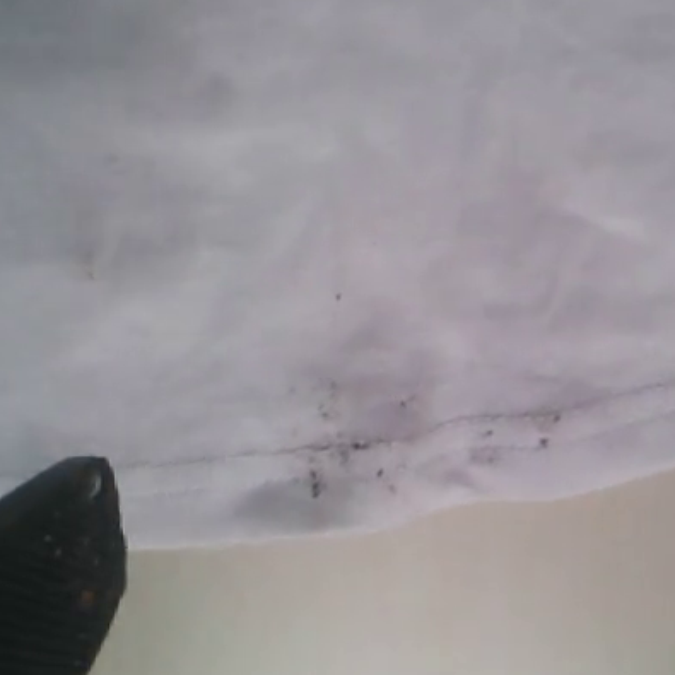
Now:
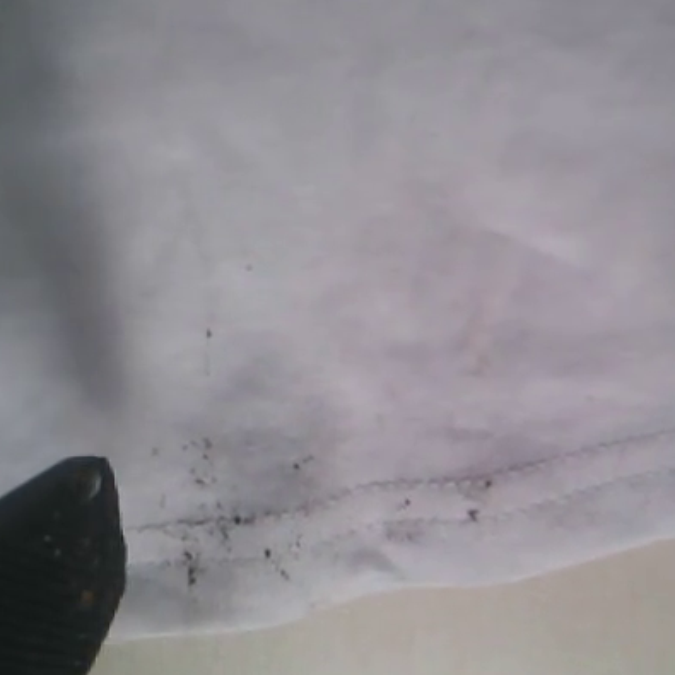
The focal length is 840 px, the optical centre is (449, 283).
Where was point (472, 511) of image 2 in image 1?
[543, 440]
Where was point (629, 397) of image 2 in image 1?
[672, 348]
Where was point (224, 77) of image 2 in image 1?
[359, 90]
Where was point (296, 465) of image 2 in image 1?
[402, 403]
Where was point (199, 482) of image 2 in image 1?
[324, 416]
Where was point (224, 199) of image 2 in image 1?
[355, 188]
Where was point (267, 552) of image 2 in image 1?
[379, 472]
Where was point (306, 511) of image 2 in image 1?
[410, 440]
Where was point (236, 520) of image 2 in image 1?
[355, 446]
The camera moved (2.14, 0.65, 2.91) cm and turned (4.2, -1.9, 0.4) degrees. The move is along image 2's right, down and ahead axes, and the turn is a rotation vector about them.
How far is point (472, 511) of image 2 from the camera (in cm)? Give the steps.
Same point in image 1: (543, 440)
Lens distortion: small
Corrected for the turn = (543, 440) rotated by (-4.2, 1.9, -0.4) degrees = (574, 505)
Disparity in x = 574 - 472 = 102 px
Pixels from centre = 574 - 449 = 125 px
Depth = (focal length * move right - pixels from centre * move ahead) / disparity = (840 * 2.14 - 125 * 2.91) / 102 = (1797.6 - 363.75) / 102 = 1433.85 / 102 = 14.1 cm
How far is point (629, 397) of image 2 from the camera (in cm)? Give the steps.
Same point in image 1: (672, 348)
Lens distortion: small
Corrected for the turn = (672, 348) rotated by (-4.2, 1.9, -0.4) degrees = (705, 410)
Disparity in x = 705 - 629 = 76 px
Pixels from centre = 705 - 449 = 256 px
Depth = (focal length * move right - pixels from centre * move ahead) / disparity = (840 * 2.14 - 256 * 2.91) / 76 = (1797.6 - 744.96) / 76 = 1052.64 / 76 = 13.9 cm
